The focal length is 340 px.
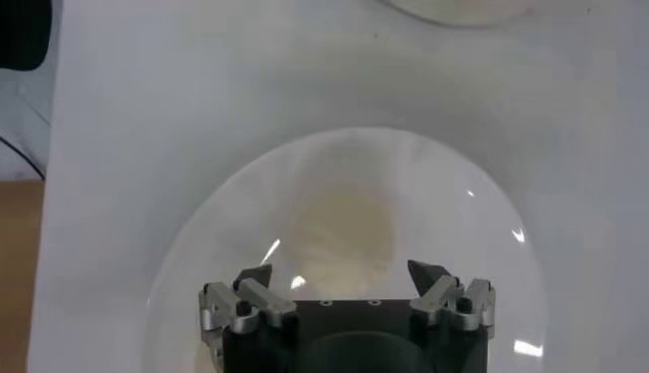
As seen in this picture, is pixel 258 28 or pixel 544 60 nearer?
pixel 258 28

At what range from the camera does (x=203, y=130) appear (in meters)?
0.235

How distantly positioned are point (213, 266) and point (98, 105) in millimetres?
130

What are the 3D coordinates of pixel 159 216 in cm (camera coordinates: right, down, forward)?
(-11.5, 1.6, 22.8)

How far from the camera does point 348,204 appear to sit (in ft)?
0.822

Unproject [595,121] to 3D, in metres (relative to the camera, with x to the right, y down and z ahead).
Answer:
(0.263, -0.070, 0.323)

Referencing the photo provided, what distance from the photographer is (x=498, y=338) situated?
28.5cm

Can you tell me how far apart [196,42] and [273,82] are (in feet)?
0.195

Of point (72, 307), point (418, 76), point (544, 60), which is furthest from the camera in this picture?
point (544, 60)

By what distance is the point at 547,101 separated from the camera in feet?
1.015

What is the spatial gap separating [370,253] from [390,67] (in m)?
0.151

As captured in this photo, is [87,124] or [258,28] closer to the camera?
[87,124]

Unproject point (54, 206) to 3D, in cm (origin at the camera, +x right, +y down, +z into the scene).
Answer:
(-17.6, 0.9, 21.3)

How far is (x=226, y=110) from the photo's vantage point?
0.239 metres

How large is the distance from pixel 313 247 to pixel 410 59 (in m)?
0.172

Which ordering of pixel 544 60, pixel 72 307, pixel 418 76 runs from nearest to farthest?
pixel 72 307 < pixel 418 76 < pixel 544 60

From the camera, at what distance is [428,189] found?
0.865 feet

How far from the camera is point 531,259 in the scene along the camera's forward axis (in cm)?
27.9

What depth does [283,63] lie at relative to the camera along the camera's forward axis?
0.249 meters

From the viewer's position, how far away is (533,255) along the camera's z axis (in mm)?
279

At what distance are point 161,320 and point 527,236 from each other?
0.286 meters

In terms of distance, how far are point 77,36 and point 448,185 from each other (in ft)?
0.924
